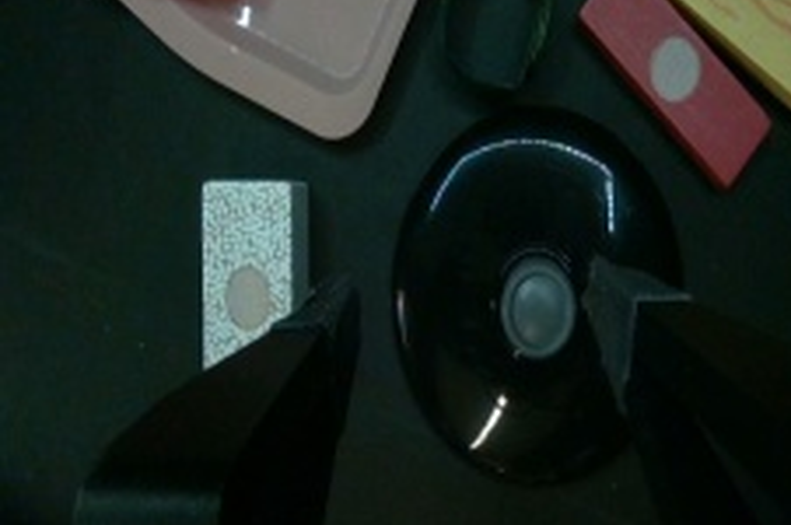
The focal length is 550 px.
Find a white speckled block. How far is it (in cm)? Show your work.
Position in the image: (253, 232)
Edge pixels: (204, 274), (306, 274)
Size in pixels = 306 - 204 = 102 px
Actual size ≈ 3.9 cm
Depth = focal length × actual size / size in pixels = 550 × 3.9 / 102 = 21.0 cm
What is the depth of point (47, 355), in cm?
23.8
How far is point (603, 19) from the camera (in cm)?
20.4
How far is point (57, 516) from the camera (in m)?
0.238
